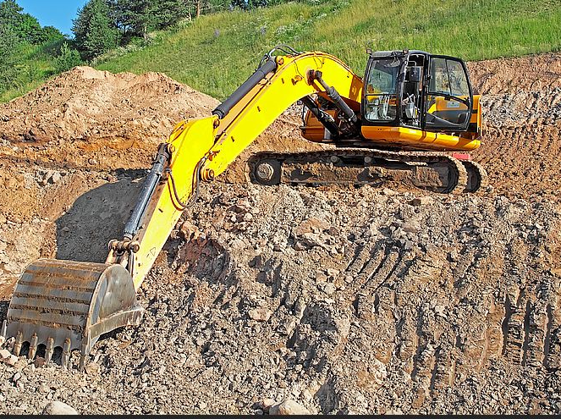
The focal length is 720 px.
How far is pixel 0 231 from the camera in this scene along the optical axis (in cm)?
1005

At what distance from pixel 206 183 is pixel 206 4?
109ft

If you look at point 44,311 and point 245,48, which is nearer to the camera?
point 44,311

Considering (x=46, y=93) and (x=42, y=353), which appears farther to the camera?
(x=46, y=93)

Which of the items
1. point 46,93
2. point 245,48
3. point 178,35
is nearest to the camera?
point 46,93

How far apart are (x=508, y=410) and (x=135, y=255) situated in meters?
3.65

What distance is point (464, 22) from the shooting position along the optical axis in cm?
2133

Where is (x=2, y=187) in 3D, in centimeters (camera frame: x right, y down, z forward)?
(-433, -34, 1112)

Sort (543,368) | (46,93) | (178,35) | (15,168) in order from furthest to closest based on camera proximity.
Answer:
(178,35)
(46,93)
(15,168)
(543,368)

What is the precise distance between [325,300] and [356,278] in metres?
0.52

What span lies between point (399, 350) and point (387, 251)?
1.45 m

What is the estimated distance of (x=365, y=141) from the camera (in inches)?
428

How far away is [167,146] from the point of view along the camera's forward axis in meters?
7.58

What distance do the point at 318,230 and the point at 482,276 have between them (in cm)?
195

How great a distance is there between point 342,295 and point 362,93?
4.03 meters

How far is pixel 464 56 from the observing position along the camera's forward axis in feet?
60.3

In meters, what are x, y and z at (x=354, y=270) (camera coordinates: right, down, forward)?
(0.80, 0.66, 7.83)

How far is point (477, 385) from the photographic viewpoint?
20.7ft

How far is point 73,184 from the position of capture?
1108cm

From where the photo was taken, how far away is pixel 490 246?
7.75 m

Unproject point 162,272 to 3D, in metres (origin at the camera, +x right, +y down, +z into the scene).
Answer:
(-1.40, 0.75, 8.52)

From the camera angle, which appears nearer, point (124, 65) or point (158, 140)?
point (158, 140)

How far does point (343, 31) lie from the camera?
23.8 metres
